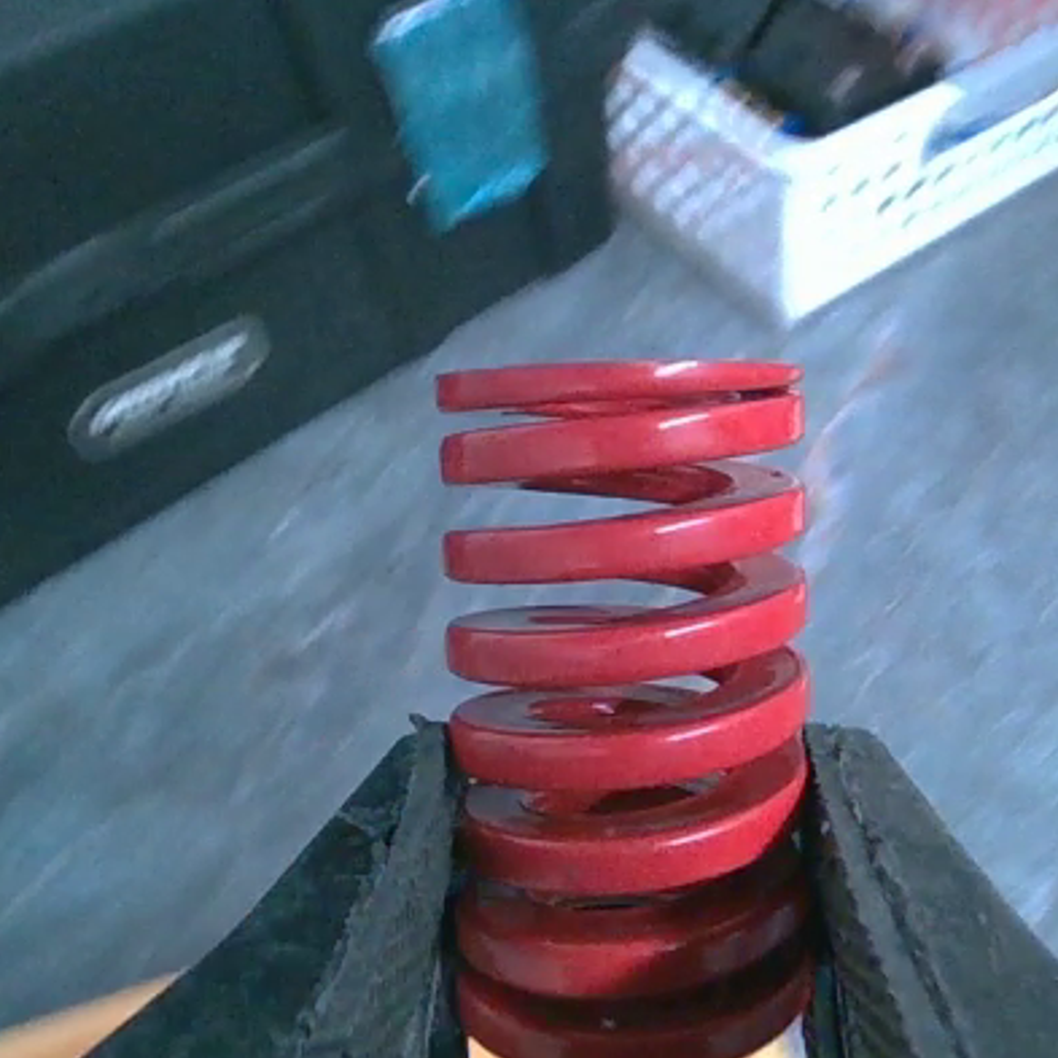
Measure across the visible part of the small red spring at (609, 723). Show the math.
Physical span ≈ 2.9 cm
Endpoints: (449, 728), (804, 718)
Span in pixels = sqrt((804 - 449)^2 + (728 - 718)^2) = 355 px
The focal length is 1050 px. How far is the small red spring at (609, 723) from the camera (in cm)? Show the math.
Depth = focal length * physical span / span in pixels = 1050 * 2.9 / 355 = 8.6 cm
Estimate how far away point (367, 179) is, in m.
0.334
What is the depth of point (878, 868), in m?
0.067
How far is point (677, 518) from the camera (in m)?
0.087
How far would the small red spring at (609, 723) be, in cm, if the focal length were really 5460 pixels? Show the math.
Depth = focal length * physical span / span in pixels = 5460 * 2.9 / 355 = 44.6 cm
